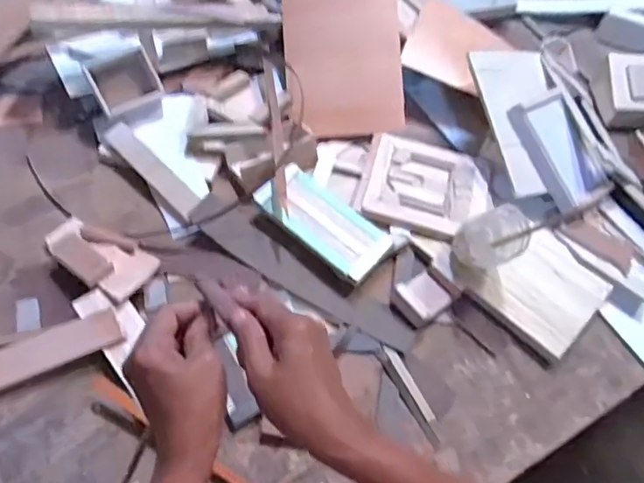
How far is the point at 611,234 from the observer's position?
0.730 metres

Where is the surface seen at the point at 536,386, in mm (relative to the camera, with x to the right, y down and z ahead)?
(249, 168, 613)

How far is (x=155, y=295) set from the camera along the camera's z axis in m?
0.621

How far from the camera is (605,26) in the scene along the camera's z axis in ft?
3.130

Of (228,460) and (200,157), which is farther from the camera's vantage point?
(200,157)

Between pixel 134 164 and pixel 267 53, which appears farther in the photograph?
pixel 267 53

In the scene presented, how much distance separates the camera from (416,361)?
2.034 ft

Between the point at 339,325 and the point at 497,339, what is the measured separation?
192 mm

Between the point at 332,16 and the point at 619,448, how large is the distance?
48.71 inches

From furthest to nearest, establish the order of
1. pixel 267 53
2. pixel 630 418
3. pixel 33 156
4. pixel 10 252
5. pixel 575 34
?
1. pixel 630 418
2. pixel 575 34
3. pixel 267 53
4. pixel 33 156
5. pixel 10 252

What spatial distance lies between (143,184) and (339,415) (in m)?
0.484

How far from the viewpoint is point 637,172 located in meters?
0.770

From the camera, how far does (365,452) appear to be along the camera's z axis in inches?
12.71

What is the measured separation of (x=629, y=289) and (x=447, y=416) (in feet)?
0.938

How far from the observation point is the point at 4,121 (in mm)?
733

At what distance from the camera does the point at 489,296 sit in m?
0.654

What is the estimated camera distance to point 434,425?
0.582 meters

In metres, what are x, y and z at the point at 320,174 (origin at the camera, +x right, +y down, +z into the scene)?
(-0.002, -0.091, 0.714)

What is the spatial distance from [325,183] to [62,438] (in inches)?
16.71

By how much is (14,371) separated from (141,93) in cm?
40.4

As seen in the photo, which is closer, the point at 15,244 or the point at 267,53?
the point at 15,244

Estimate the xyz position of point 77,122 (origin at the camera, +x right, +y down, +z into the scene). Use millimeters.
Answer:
(-347, -169, 744)

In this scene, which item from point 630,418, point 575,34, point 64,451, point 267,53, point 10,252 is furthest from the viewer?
point 630,418
